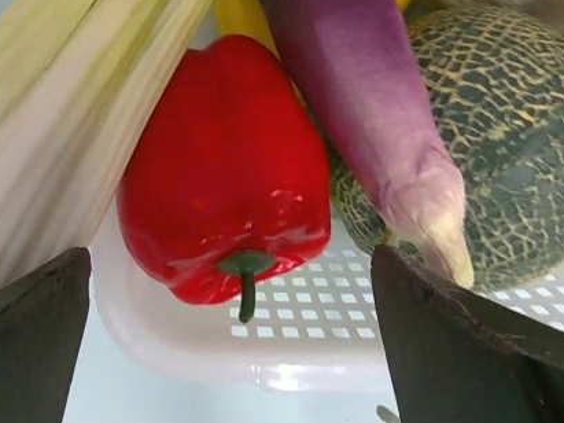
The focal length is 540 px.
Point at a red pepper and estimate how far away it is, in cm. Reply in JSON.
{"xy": [224, 194], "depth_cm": 15.8}
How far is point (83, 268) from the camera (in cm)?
14.0
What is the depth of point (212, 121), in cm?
16.9
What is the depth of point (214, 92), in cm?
17.6
